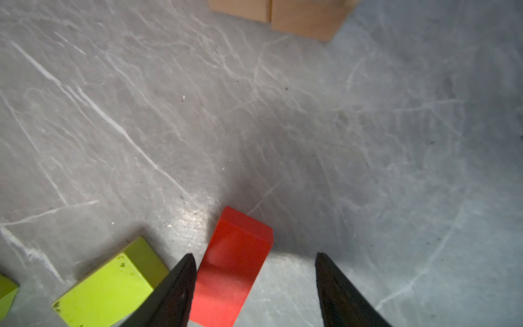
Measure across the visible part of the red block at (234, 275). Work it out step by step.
Real size ≈ 2.8 cm
Endpoints: (202, 260), (252, 284)
Size in pixels = √((252 - 202)² + (284 - 260)²) = 55 px
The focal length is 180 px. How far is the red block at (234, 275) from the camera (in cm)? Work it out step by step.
Distance = focal length × real size / size in pixels = 180 × 2.8 / 55 = 9.2 cm
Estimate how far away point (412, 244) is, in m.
0.10
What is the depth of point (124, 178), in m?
0.11
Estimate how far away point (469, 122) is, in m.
0.09
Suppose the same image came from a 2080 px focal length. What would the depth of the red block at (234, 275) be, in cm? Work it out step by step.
Distance = focal length × real size / size in pixels = 2080 × 2.8 / 55 = 105.9 cm
